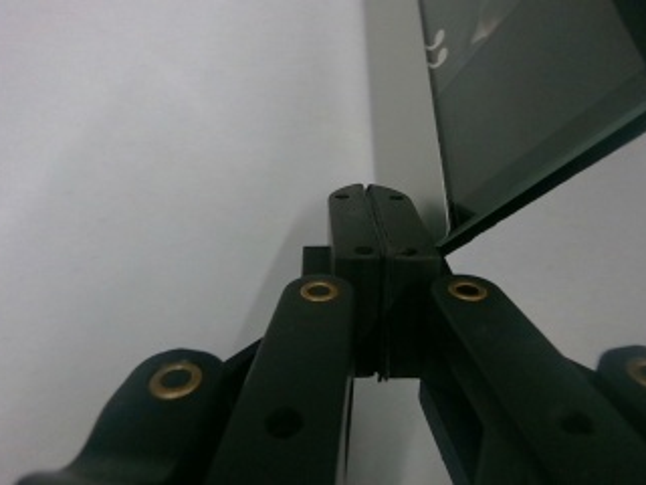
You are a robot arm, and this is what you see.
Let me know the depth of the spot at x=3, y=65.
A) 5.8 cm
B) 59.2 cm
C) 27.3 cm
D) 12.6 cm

D

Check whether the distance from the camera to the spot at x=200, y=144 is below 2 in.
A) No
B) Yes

A

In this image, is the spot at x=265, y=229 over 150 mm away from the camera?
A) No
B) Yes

A

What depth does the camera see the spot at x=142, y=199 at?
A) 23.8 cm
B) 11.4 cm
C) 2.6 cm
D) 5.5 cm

B

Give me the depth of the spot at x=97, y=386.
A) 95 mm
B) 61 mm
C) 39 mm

A

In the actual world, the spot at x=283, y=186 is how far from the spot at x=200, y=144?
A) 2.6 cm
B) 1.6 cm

A

